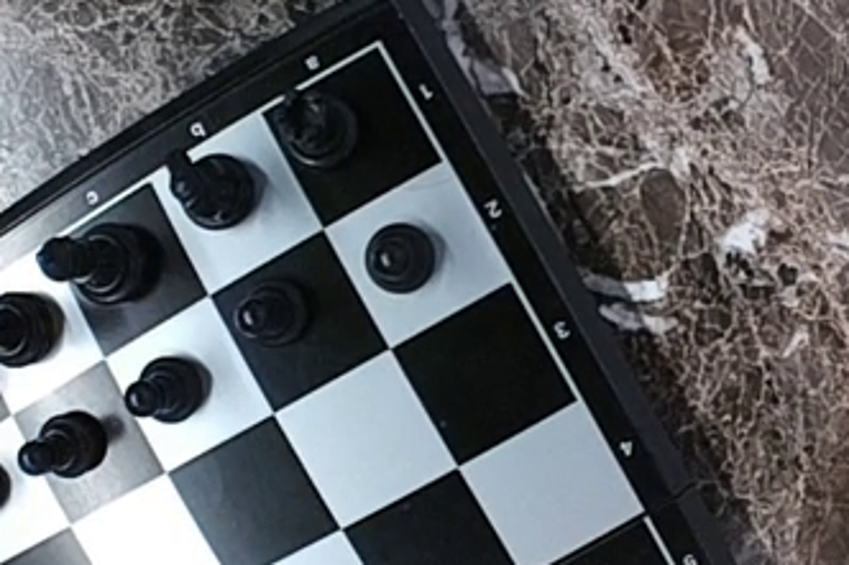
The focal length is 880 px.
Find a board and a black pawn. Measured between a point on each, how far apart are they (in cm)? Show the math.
Board: pixel (438, 489), depth ~ 19.9 cm
Black pawn: pixel (172, 387), depth ~ 19.3 cm
Difference across the image ~ 6.6 cm
Depth difference = 19.9 - 19.3 = 0.6 cm
Distance = sqrt(difference across the image**2 + depth difference**2) = sqrt(6.6**2 + 0.6**2) = 6.6 cm
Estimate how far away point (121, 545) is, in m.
0.198
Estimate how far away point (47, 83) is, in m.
0.218
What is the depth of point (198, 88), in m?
0.202
